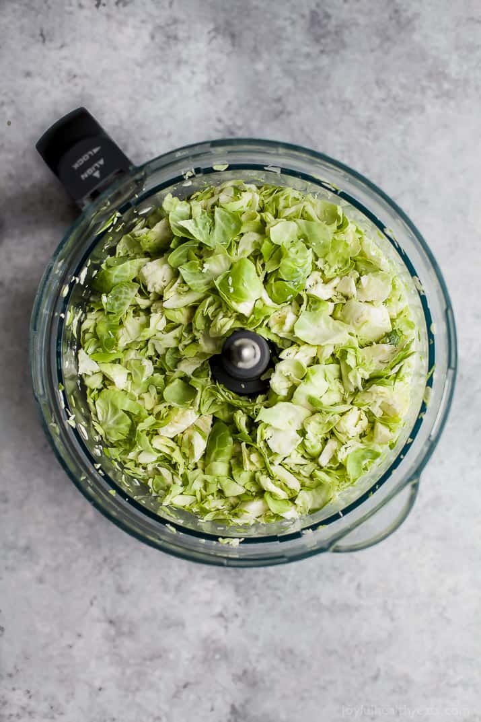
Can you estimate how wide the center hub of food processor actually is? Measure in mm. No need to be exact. 30 millimetres
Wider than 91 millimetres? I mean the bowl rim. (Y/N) Y
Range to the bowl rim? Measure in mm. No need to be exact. 514 millimetres
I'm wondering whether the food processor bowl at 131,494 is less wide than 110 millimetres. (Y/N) N
